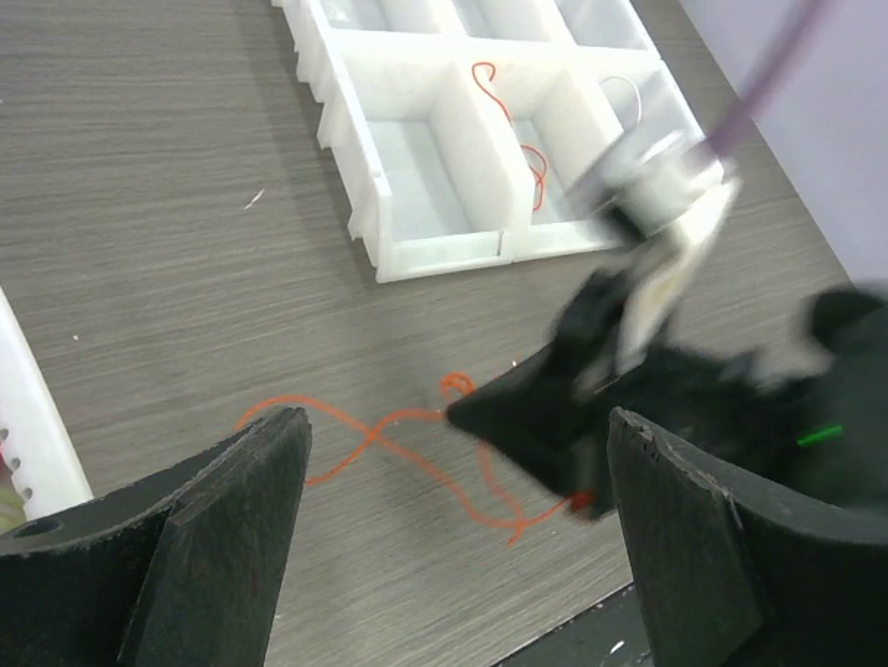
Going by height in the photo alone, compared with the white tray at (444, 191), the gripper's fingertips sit lower.
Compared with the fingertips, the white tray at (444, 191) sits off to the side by 0.6 inches to the left.
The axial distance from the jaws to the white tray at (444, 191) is 14.0 inches.
